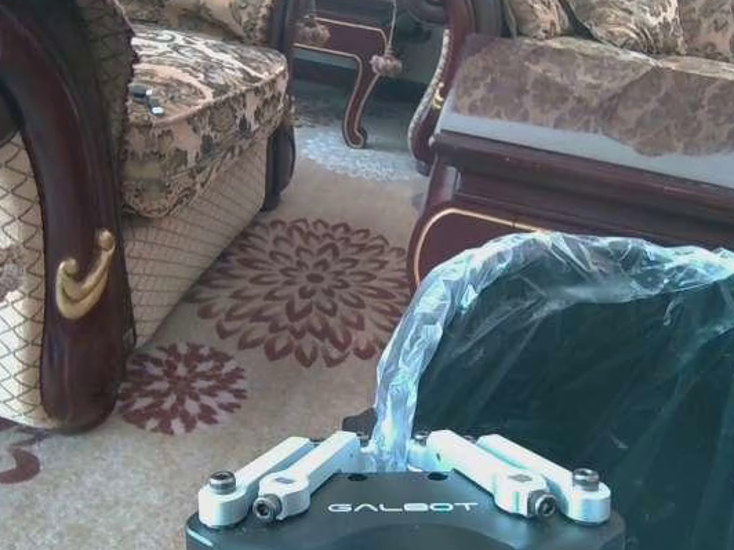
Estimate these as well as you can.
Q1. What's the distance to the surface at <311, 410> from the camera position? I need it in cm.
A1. 90

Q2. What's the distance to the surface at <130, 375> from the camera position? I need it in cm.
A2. 91

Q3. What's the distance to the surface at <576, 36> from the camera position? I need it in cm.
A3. 184

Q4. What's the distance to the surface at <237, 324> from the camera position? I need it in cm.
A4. 106

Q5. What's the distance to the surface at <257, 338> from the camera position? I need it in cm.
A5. 104

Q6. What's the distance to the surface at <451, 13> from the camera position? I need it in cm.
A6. 161

